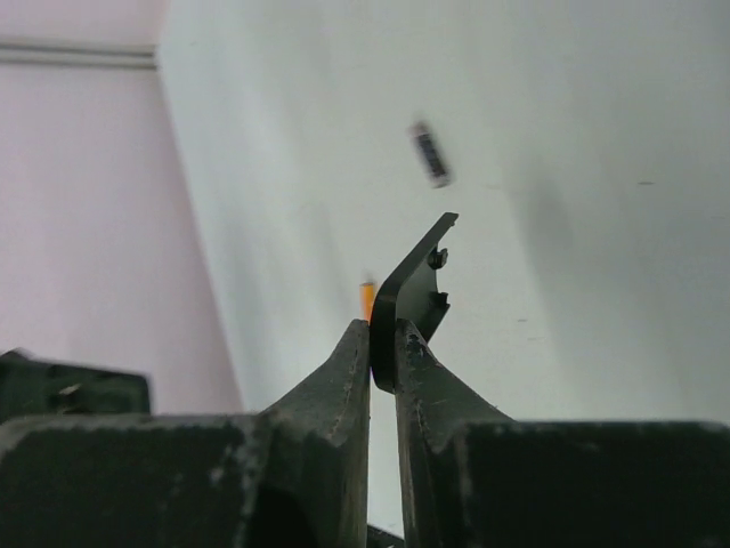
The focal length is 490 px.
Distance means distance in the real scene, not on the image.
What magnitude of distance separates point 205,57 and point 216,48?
0.044m

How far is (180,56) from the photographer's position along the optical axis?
27.94 inches

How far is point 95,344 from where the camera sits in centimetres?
74.5

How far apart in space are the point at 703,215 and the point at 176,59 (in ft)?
2.454

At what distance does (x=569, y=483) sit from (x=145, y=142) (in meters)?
0.928

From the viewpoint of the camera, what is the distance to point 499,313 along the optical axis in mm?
279

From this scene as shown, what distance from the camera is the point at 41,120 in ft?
2.526

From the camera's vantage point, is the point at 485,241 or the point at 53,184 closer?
the point at 485,241

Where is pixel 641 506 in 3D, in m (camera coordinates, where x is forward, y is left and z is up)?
(0.030, -0.018, -0.015)

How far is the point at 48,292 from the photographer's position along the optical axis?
0.728 m

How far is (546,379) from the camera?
0.259 meters

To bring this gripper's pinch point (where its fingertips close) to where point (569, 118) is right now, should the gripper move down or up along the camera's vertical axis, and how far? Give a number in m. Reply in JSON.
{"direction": "up", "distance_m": 0.089}

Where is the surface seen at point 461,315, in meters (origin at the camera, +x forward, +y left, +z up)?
(0.307, -0.061, -0.026)

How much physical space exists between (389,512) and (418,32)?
270 mm

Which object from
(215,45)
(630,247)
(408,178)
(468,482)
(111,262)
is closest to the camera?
(468,482)

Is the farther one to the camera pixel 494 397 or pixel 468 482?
pixel 494 397

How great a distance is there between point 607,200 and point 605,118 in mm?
35

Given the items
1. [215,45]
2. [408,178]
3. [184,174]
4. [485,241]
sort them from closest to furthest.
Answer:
[485,241], [408,178], [215,45], [184,174]

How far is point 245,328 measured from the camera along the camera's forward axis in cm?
68.3

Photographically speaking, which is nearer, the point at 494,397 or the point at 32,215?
the point at 494,397

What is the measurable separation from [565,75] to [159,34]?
776 millimetres

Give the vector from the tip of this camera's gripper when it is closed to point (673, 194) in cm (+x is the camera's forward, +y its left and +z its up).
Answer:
(3.9, -11.6, 4.9)

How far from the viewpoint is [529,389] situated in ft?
0.883

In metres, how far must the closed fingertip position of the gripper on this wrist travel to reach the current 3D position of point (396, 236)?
0.206

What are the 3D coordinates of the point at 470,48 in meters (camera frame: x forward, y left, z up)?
(0.261, -0.057, 0.121)

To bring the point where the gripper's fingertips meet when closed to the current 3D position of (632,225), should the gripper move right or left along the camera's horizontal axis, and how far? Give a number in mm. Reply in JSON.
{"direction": "right", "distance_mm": 108}

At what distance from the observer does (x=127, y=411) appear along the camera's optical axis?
0.870 ft
